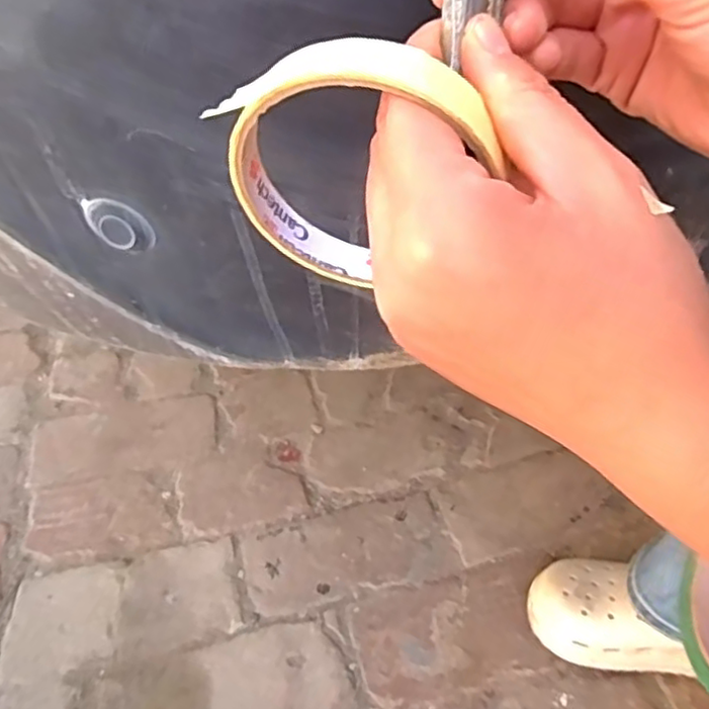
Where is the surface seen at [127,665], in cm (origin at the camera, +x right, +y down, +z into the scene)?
(-22.1, 30.3, 66.5)

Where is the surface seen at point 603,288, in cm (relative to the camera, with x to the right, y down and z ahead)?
(5.9, -1.6, 15.7)

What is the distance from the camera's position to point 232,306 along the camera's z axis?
35.4cm

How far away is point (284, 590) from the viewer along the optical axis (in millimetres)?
715

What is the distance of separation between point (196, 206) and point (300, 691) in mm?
521

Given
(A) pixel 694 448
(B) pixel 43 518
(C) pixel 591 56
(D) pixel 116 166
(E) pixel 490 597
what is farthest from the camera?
(B) pixel 43 518

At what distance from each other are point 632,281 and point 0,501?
836 millimetres

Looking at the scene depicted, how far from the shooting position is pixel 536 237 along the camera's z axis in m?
0.15

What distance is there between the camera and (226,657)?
66.6 centimetres

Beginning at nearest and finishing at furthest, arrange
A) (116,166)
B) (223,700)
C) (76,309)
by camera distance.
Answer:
(116,166)
(76,309)
(223,700)

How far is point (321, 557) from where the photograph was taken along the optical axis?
0.74 metres

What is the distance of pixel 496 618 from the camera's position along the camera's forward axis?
691mm

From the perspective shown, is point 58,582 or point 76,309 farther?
point 58,582

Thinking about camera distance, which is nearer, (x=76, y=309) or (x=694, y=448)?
(x=694, y=448)

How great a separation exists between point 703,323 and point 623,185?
0.04 m

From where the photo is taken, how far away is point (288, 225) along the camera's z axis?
0.23 meters

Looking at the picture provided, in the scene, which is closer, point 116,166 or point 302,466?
point 116,166

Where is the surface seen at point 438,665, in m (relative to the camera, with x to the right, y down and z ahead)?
(0.082, 0.303, 0.659)

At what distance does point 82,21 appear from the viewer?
230mm

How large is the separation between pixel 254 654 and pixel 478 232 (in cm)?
61.9

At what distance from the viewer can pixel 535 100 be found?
17.2 cm

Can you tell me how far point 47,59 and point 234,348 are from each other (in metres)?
0.19

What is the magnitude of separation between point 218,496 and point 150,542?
9.1 cm
